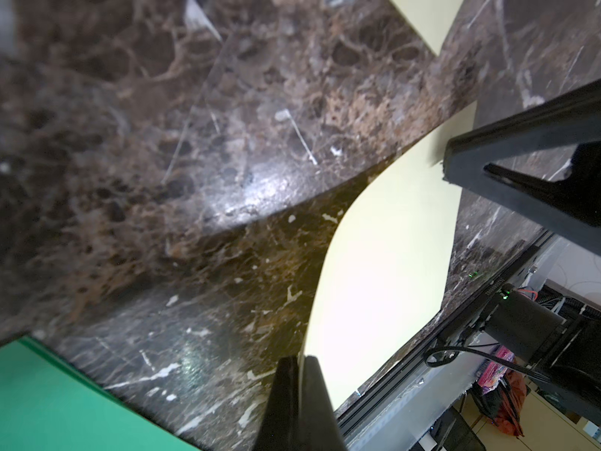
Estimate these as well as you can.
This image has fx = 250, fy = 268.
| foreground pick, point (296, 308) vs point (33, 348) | point (33, 348) |
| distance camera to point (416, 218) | 0.150 metres |
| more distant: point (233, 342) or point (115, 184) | point (233, 342) |
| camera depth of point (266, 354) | 0.132 metres |
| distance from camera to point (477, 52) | 0.117 metres |
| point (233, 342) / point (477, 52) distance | 0.167 metres |
